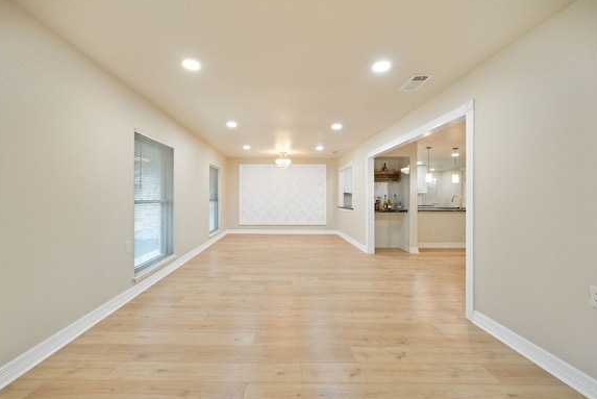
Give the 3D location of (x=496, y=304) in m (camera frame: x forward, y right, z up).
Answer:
(2.25, 1.72, -0.92)

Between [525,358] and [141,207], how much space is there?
4230mm

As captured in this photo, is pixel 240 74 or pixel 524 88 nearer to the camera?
pixel 524 88

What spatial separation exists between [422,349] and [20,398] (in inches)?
107

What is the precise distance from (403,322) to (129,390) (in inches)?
90.9

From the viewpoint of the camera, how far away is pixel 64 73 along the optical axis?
1871mm

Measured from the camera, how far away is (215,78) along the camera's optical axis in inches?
99.5

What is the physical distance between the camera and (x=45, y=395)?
137cm

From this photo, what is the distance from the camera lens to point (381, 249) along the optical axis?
5.98m

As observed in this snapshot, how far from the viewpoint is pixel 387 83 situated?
277 centimetres

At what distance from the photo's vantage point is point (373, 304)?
2.84 m

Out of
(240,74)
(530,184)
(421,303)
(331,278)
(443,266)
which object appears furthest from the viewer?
(443,266)

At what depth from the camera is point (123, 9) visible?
1565 mm

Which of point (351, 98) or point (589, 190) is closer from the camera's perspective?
point (589, 190)

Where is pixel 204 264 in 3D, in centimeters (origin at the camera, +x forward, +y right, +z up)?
(437, -175, -119)

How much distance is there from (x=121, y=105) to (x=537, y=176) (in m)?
3.90

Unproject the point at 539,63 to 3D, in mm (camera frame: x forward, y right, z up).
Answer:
(1893, 1747, 999)

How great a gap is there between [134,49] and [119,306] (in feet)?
8.51

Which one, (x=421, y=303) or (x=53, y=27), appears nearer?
(x=53, y=27)

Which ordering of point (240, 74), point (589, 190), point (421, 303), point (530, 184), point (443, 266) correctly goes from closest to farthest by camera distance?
point (589, 190) → point (530, 184) → point (240, 74) → point (421, 303) → point (443, 266)

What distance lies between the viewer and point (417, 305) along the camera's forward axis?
9.34ft

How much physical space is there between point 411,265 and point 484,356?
2695 millimetres

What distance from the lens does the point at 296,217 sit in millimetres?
8165
